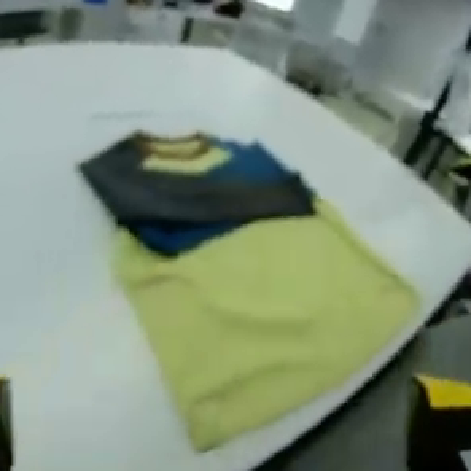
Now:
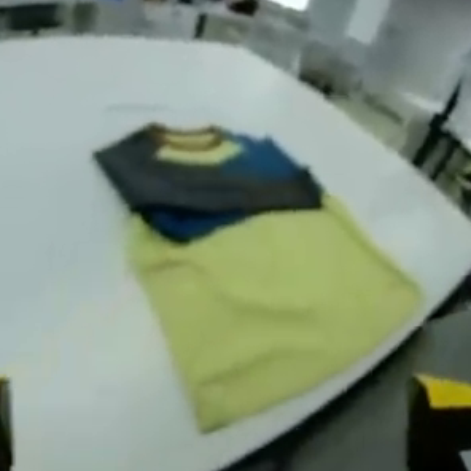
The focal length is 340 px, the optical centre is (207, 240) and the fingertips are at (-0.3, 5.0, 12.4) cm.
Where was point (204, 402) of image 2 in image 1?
[198, 421]
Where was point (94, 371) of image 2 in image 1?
[84, 390]
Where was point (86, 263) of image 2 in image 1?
[72, 279]
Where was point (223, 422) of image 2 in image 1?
[218, 441]
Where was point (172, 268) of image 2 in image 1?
[160, 282]
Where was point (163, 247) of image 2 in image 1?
[151, 261]
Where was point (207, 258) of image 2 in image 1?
[196, 271]
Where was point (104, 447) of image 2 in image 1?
[97, 469]
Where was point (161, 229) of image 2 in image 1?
[149, 243]
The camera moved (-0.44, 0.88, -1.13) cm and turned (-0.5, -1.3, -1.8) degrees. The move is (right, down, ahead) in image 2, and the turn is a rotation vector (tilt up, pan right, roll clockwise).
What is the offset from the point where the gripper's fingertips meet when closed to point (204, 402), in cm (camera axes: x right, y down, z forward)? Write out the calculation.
Match in image 1: (198, 421)
Lens distortion: too large to triangulate
Depth ≈ 25.3 cm
Right of the camera ≈ -0.2 cm
Down from the camera ≈ 13.1 cm
Offset = (right, down, depth) − fingertips = (-0.2, 13.1, 25.3) − (-0.3, 5.0, 12.4) = (0.1, 8.1, 12.9) cm
Between the fingers? no
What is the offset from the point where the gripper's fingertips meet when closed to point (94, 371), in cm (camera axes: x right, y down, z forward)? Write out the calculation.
Match in image 1: (84, 390)
Lens distortion: too large to triangulate
Depth ≈ 25.0 cm
Right of the camera ≈ -9.1 cm
Down from the camera ≈ 10.6 cm
Offset = (right, down, depth) − fingertips = (-9.1, 10.6, 25.0) − (-0.3, 5.0, 12.4) = (-8.8, 5.6, 12.6) cm
Between the fingers? no
